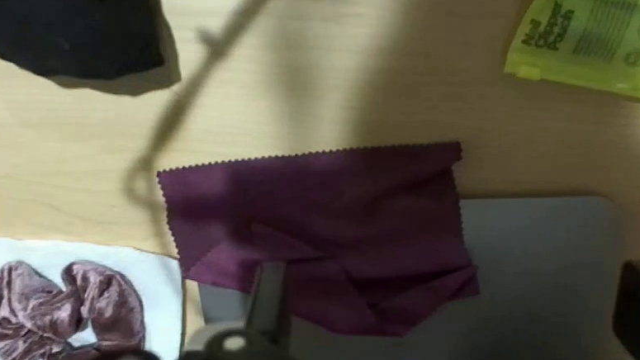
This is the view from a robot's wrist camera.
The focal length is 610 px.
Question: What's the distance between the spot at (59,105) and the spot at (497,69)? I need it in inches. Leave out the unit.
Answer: 9.2

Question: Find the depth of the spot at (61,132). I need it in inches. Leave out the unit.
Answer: 13.6

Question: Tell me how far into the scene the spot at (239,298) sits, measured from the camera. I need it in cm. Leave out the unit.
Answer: 36.6

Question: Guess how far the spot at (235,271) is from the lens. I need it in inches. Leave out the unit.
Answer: 13.8

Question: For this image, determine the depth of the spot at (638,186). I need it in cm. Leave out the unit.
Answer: 32.5

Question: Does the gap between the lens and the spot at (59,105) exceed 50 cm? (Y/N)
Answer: N

